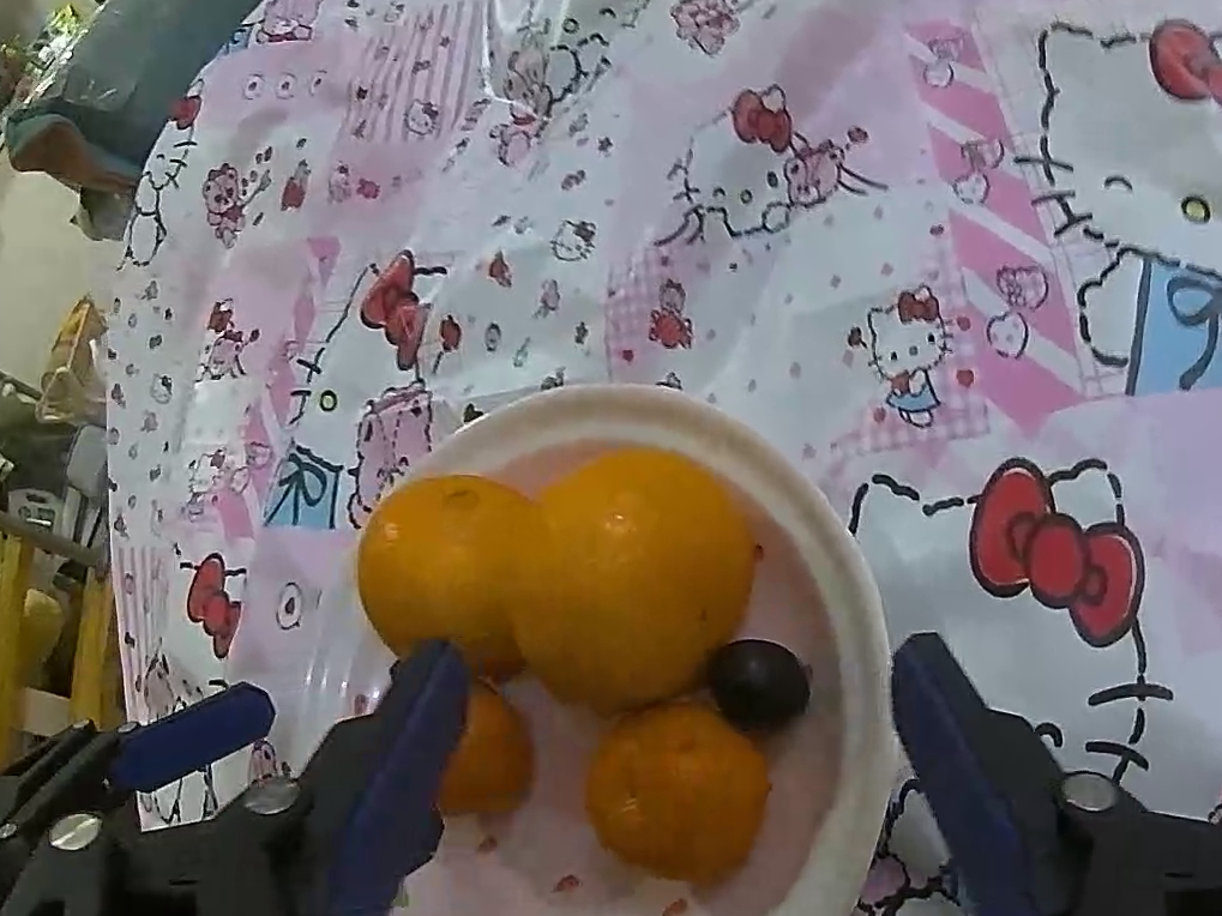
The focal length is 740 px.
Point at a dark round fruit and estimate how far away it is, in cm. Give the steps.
Location: (758, 685)
Opposite edges: (716, 702), (800, 664)
Size in pixels = sqrt((800 - 716)^2 + (702 - 664)^2) = 92 px
Real size: about 2.2 cm
Distance from the camera = focal length * real size / size in pixels = 740 * 2.2 / 92 = 17.7 cm
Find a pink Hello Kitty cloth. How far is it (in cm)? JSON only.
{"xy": [1144, 121], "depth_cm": 17.0}
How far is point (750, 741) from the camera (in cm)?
16.8
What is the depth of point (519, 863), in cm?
19.6
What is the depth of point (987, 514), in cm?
16.0
